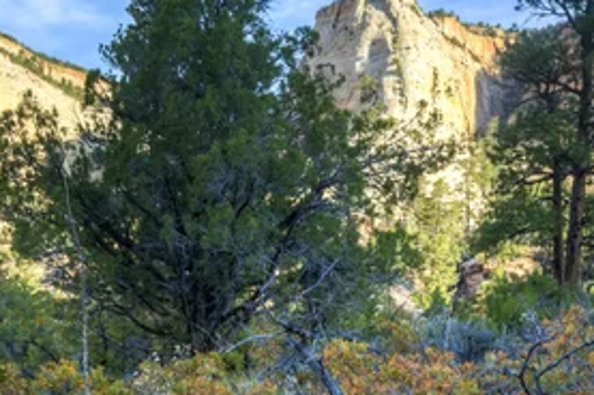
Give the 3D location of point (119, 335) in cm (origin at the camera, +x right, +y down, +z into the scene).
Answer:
(-288, 223, 970)

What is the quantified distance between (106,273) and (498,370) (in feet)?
21.0

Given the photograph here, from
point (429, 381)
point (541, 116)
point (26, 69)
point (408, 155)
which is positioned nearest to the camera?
point (429, 381)

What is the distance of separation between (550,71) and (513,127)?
5.56ft

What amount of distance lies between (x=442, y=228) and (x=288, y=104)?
1255 inches

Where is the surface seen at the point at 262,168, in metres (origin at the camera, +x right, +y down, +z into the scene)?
(-0.49, -0.37, 8.72)

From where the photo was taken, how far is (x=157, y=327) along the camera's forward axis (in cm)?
990

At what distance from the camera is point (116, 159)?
28.8ft

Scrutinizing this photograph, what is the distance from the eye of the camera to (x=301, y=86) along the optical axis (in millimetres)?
9929

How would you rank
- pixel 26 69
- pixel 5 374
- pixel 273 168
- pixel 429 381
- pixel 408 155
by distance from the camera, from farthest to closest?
pixel 26 69
pixel 408 155
pixel 273 168
pixel 5 374
pixel 429 381

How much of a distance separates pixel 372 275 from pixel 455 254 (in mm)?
30808

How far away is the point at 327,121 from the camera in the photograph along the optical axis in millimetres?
9682

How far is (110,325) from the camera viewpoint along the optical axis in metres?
9.96

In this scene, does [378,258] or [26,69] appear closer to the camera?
[378,258]

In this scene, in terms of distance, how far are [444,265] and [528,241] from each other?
16.0 metres

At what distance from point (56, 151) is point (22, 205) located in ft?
3.18

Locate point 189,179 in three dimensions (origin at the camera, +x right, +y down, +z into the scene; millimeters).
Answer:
(-1571, -245, 9083)

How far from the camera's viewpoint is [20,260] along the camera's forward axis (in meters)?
9.82

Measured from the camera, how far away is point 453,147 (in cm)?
1046

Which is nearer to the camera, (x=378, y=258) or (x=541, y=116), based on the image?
(x=378, y=258)

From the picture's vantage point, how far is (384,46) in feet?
232

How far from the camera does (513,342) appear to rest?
628cm
